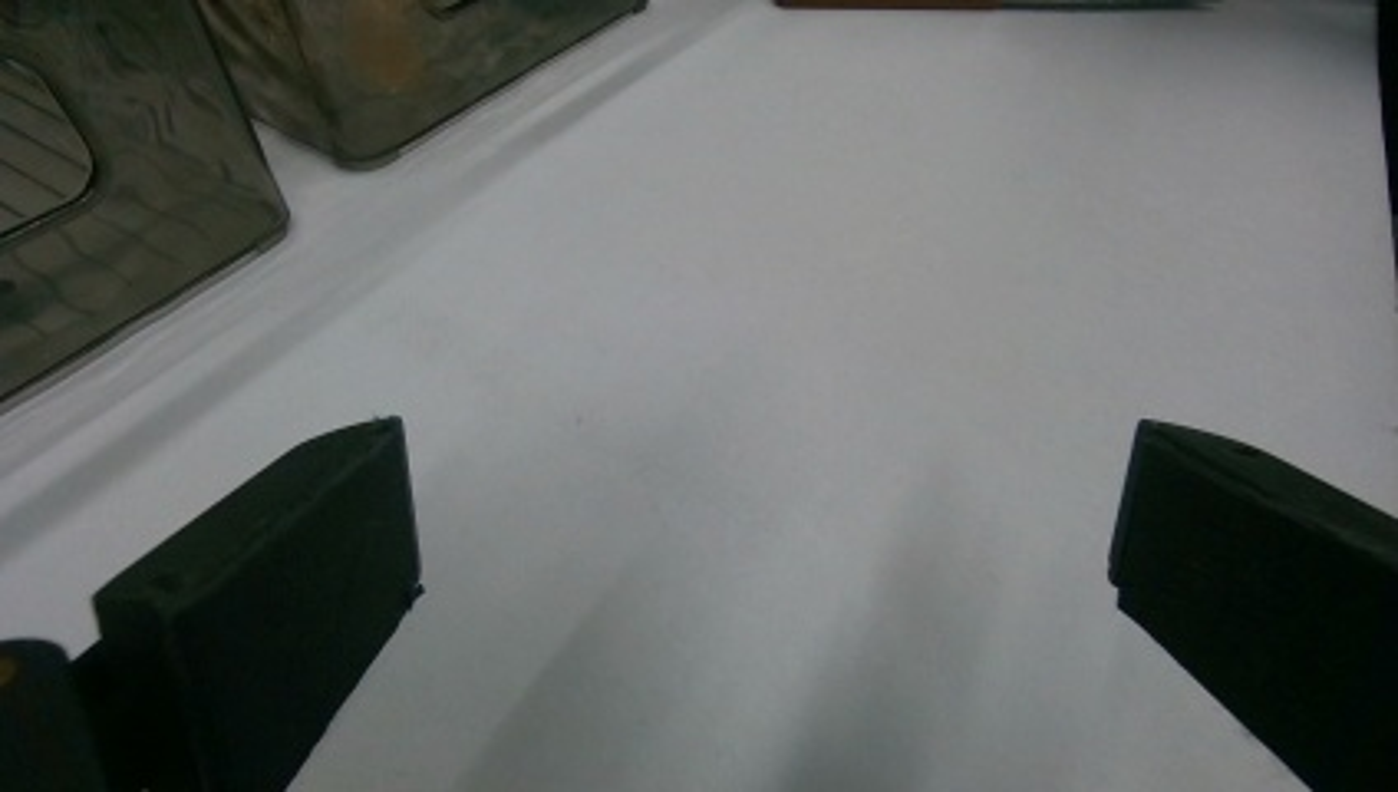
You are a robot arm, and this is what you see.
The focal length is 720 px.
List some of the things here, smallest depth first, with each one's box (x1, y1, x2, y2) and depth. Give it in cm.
1. translucent gray plastic bin: [0, 0, 287, 399]; 14.7 cm
2. translucent gray plastic bin: [201, 0, 646, 168]; 18.6 cm

